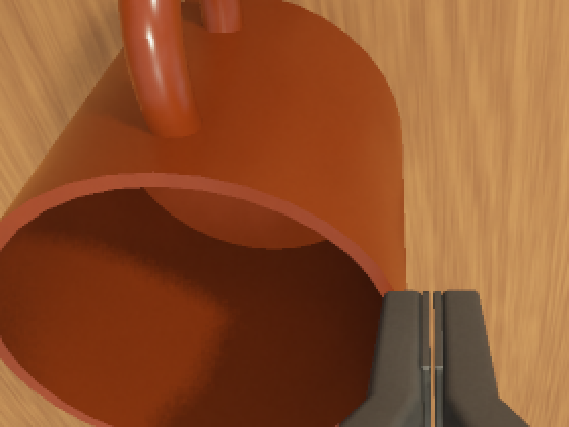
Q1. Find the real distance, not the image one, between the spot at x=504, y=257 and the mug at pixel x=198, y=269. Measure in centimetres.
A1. 11

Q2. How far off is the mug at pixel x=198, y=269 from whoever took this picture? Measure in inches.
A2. 9

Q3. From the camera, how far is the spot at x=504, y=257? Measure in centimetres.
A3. 23

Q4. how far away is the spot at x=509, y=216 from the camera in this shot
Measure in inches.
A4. 9

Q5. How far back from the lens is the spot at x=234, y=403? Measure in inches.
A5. 7

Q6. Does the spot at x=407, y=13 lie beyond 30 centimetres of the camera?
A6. no

